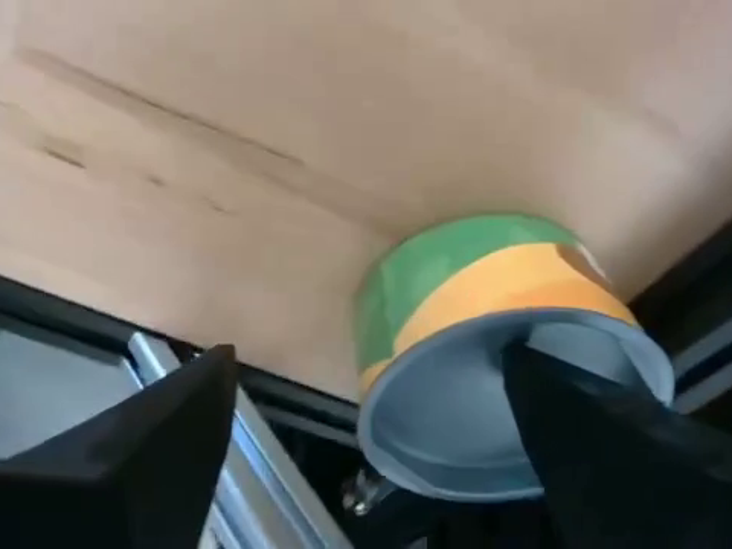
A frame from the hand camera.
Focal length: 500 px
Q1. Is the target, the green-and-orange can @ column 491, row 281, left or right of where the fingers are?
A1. Right.

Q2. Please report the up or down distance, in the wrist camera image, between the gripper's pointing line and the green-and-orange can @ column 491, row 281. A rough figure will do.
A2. Up: 1 inch.

